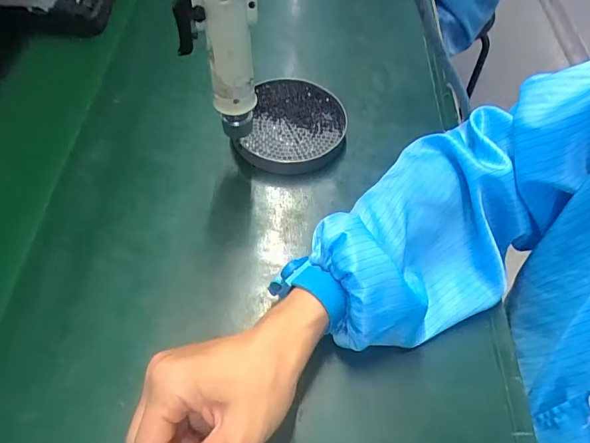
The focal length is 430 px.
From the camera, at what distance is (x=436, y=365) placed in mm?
317

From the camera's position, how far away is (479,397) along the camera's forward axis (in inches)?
12.03

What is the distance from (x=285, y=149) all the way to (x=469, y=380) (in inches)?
9.85

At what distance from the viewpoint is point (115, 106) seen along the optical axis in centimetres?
45.3

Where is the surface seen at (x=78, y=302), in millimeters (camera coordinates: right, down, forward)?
(-169, 63, 333)

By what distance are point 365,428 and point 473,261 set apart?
0.148 m

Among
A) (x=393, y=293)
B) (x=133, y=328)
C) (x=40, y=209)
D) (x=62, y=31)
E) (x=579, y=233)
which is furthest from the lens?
(x=62, y=31)

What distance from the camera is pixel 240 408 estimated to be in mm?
228

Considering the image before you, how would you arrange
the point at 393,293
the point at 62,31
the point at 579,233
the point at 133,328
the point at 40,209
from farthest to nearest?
the point at 62,31
the point at 40,209
the point at 133,328
the point at 579,233
the point at 393,293

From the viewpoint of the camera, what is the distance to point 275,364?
24.2 centimetres

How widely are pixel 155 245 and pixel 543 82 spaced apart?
1.037 feet

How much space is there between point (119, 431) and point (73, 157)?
25.3 centimetres

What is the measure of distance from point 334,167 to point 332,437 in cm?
23.0

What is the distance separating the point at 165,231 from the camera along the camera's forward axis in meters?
0.369

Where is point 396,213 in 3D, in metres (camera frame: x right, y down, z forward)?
(0.072, -0.006, 0.302)

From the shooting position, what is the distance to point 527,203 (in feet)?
1.014

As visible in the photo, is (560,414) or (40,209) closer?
(560,414)

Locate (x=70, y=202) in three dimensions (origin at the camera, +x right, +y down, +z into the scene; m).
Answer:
(-0.201, -0.017, 0.383)

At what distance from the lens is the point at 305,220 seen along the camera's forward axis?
0.378 meters

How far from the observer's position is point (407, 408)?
302mm

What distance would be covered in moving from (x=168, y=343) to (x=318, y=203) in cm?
17.2

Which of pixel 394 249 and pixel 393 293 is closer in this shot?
pixel 393 293
